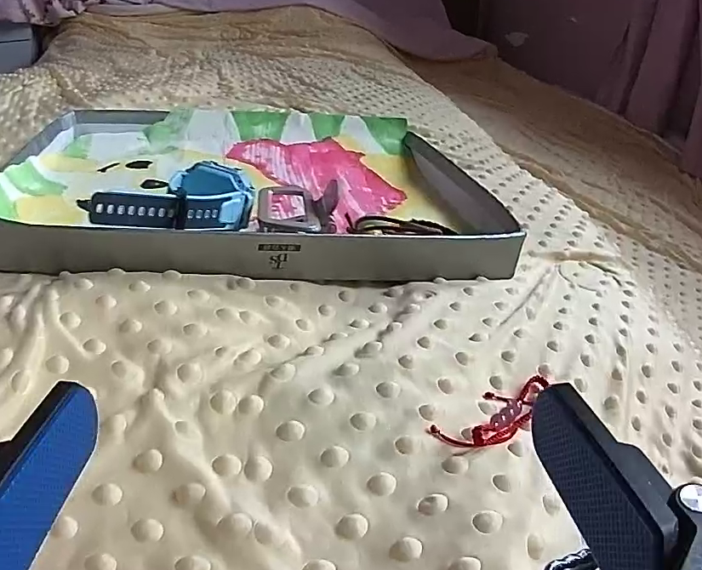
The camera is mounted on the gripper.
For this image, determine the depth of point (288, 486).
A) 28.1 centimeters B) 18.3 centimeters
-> B
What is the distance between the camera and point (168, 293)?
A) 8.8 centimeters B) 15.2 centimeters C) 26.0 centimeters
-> C
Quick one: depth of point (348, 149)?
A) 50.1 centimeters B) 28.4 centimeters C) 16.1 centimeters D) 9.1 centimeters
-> A
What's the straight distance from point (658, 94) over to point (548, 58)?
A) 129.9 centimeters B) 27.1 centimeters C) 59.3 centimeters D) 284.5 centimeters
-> C
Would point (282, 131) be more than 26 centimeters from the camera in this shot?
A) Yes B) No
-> A
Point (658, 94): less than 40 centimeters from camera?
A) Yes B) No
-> B
